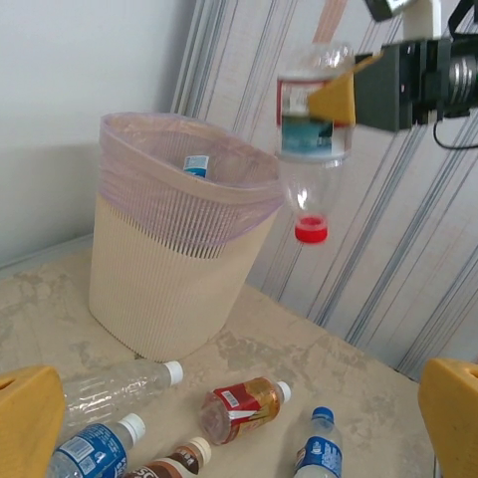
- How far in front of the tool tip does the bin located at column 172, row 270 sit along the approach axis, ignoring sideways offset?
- 36.0 centimeters.
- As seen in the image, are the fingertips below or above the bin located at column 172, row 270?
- Below.
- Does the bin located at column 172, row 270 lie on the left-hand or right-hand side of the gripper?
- Left.
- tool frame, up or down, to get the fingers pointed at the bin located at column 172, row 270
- Down.
